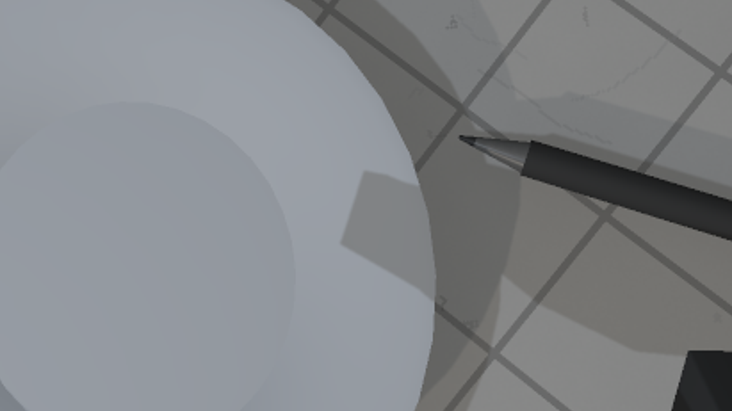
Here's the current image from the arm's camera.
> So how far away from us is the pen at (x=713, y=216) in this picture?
roughly 6.2 in
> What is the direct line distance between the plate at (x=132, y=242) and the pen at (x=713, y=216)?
roughly 4.9 in
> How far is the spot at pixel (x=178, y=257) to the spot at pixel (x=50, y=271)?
roughly 1.3 in
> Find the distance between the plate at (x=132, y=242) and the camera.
roughly 7.2 in
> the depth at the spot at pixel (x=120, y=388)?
roughly 7.2 in
